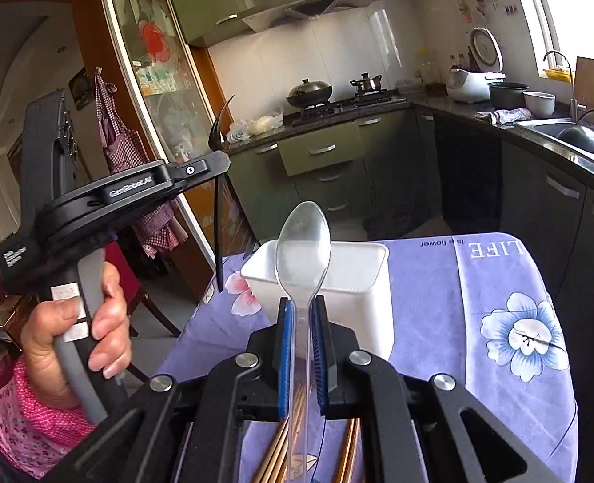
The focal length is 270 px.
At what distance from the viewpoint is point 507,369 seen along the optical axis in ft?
0.727

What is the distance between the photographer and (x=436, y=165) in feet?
4.504

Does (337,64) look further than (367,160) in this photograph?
Yes

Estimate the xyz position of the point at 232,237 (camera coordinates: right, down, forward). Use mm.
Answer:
(-407, -28, 1690)

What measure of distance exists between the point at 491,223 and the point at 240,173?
146.2 centimetres

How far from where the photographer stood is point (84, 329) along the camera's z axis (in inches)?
4.91

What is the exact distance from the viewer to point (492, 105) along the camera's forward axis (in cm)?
85.4

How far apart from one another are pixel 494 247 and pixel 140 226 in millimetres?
1396

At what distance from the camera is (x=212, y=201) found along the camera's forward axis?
4.959 feet

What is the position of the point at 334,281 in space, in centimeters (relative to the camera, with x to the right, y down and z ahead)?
(3.1, 3.4, 22.5)

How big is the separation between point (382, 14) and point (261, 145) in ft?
4.813

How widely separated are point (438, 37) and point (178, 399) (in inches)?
90.33

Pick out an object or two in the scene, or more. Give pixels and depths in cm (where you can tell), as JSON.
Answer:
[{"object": "white container", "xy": [357, 286], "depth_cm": 21.2}, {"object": "clear plastic spoon", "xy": [303, 268]}]

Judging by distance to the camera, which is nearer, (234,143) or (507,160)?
(507,160)

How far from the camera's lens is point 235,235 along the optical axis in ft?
5.669

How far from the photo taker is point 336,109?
1653 mm

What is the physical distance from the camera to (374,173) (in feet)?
5.459
